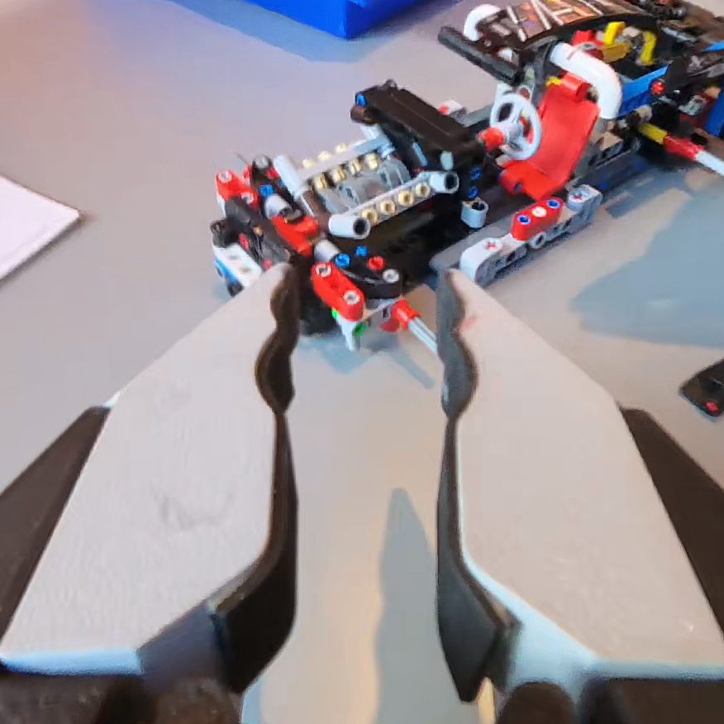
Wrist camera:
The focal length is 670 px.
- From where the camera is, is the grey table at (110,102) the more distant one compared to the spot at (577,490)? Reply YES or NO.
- YES
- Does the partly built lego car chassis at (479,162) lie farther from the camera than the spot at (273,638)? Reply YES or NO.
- YES
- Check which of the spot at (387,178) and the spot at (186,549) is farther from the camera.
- The spot at (387,178) is more distant.
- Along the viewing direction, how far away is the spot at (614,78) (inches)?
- Roughly 9.1 in from the viewpoint.
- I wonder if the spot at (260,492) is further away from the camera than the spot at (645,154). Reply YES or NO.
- NO
